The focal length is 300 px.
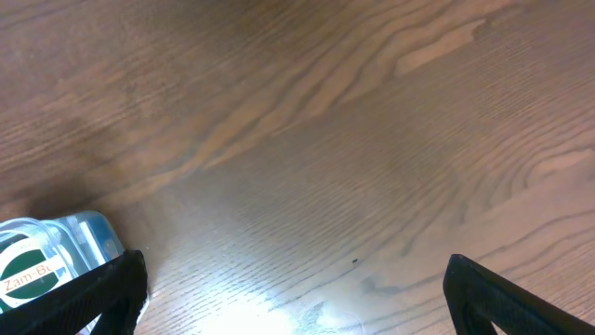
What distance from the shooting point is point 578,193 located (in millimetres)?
353

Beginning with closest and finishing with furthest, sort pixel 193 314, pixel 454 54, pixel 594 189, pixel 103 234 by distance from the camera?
pixel 103 234
pixel 193 314
pixel 454 54
pixel 594 189

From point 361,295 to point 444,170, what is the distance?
164 mm

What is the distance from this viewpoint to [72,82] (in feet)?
0.931

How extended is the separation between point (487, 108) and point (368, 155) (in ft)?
0.486

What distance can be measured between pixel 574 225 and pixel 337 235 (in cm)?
28.8

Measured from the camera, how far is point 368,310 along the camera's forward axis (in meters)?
0.327

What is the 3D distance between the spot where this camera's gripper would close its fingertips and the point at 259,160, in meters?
0.219

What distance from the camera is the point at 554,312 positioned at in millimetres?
61

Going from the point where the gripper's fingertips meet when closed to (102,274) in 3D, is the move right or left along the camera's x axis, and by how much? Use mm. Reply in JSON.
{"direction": "left", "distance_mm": 48}

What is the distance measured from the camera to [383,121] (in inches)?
12.64

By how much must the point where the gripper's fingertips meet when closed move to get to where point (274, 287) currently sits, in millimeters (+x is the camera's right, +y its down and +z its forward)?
(-21, 91, 219)

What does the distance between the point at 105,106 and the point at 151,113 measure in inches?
1.68

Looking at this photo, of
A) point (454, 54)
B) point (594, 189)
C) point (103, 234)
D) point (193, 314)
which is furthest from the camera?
point (594, 189)

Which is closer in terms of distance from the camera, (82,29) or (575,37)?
(82,29)

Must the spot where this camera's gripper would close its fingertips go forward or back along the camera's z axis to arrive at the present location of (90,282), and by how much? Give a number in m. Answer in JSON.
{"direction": "back", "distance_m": 0.024}

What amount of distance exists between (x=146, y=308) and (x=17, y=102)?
23.1 centimetres

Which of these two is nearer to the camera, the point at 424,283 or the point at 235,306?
the point at 235,306

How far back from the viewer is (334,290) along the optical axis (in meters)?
0.322

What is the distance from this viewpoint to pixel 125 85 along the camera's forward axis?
0.290 meters

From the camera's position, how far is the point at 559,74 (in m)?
0.344

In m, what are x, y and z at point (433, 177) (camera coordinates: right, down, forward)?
(0.153, 0.012, 0.330)

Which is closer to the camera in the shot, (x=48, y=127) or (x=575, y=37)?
(x=48, y=127)

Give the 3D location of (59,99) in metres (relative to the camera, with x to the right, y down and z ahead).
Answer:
(-0.223, -0.064, 0.283)

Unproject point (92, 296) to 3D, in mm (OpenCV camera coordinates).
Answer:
(-48, 31, 71)

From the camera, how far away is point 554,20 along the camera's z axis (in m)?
0.340

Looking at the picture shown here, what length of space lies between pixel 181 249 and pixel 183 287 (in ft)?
0.126
